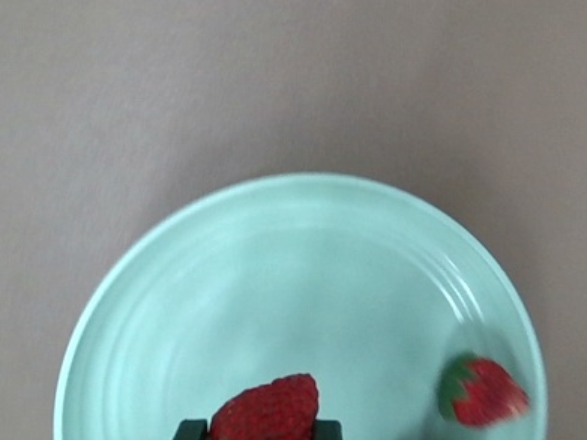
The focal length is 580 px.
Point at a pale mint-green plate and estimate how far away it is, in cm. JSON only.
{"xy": [341, 280], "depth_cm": 24.7}
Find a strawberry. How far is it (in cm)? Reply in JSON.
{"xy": [261, 431], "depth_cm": 14.3}
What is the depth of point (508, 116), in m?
0.257
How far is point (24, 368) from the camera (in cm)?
23.6
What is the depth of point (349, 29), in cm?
24.6
